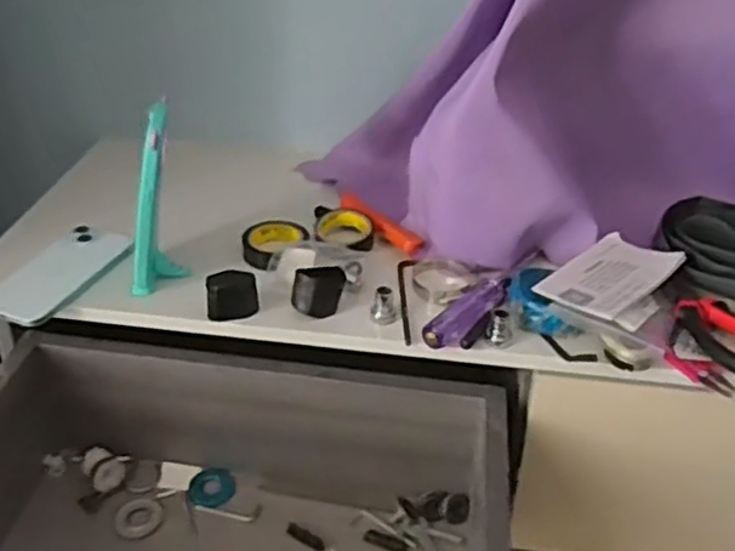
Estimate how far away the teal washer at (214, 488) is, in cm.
75.3
